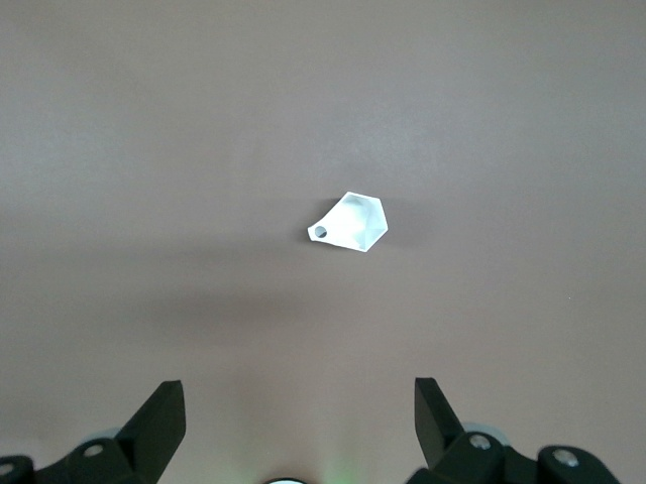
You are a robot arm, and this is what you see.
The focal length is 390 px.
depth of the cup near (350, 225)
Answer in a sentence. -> The cup near (350, 225) sits about 24.2 inches away.
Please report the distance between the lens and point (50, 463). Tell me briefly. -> Somewhere near 28.1 inches.
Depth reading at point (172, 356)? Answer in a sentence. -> The depth is 26.7 inches.
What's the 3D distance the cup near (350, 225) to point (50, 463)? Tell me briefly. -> roughly 27.7 inches
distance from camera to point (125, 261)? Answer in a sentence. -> The depth is 25.7 inches.
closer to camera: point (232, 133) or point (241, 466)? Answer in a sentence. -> Point (232, 133) is the nearer one.
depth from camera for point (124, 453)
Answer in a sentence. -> The depth is 4.5 inches.
